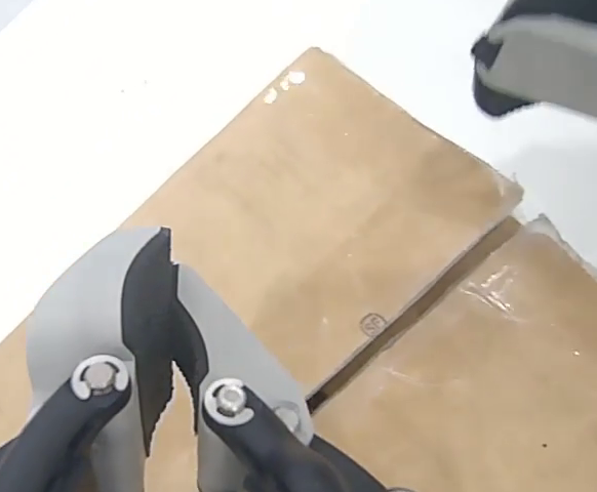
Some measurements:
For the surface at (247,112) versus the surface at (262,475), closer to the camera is the surface at (262,475).
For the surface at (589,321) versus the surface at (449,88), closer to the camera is the surface at (589,321).
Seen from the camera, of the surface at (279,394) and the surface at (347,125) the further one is the surface at (347,125).
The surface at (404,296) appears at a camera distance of 21.2 cm.
